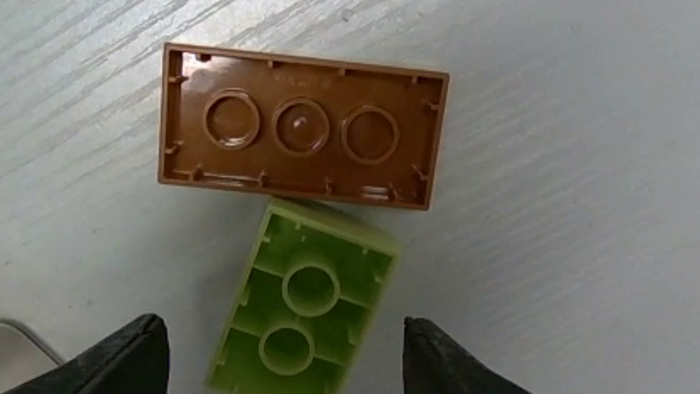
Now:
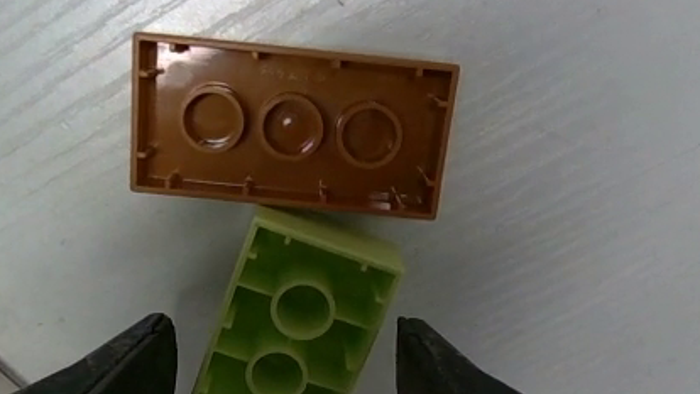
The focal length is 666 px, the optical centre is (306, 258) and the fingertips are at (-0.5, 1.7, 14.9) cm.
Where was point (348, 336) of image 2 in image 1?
[351, 314]
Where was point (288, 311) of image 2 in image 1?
[297, 291]
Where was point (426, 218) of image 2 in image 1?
[421, 209]
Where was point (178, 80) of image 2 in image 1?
[201, 85]
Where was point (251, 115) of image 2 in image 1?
[265, 117]
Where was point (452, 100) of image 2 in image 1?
[443, 104]
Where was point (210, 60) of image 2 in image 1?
[229, 68]
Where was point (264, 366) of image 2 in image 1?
[275, 340]
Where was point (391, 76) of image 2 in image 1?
[389, 83]
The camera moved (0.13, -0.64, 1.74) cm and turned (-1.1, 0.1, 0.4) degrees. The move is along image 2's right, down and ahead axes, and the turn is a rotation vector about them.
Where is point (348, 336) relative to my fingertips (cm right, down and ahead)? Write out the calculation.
In image 1: (351, 314)
Lens distortion: small
Corrected for the turn = (351, 314) rotated by (1.1, -0.1, -0.4) degrees = (350, 301)
Parallax in y = 301 - 336 = -35 px
Pixels from centre = 301 - 258 = 43 px
Depth = (focal length × move down - pixels from centre × move ahead) / parallax = (666 × (-0.64) - 43 × 1.74) / (-35) = (-426.24 - 74.82) / (-35) = -501.06 / (-35) = 14.3 cm
Right of the camera = (x - centre x) × depth / focal length = (348 - 306) × 14.3 / 666 = 0.9 cm
Down from the camera = (y - centre y) × depth / focal length = (336 - 258) × 14.3 / 666 = 1.7 cm
Offset = (right, down, depth) - fingertips = (0.9, 1.7, 14.3) - (-0.5, 1.7, 14.9) = (1.4, 0.0, -0.6) cm
Would closing now pinch that exact spot? yes
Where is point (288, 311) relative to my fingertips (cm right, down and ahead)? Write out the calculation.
In image 1: (297, 291)
Lens distortion: small
Corrected for the turn = (297, 291) rotated by (1.1, -0.1, -0.4) degrees = (296, 278)
Parallax in y = 278 - 311 = -33 px
Pixels from centre = 278 - 258 = 20 px
Depth = (focal length × move down - pixels from centre × move ahead) / parallax = (666 × (-0.64) - 20 × 1.74) / (-33) = (-426.24 - 34.8) / (-33) = -461.04 / (-33) = 14.0 cm
Right of the camera = (x - centre x) × depth / focal length = (288 - 306) × 14.0 / 666 = -0.4 cm
Down from the camera = (y - centre y) × depth / focal length = (311 - 258) × 14.0 / 666 = 1.1 cm
Offset = (right, down, depth) - fingertips = (-0.4, 1.1, 14.0) - (-0.5, 1.7, 14.9) = (0.1, -0.6, -0.9) cm
Would closing now pinch that exact spot? maybe
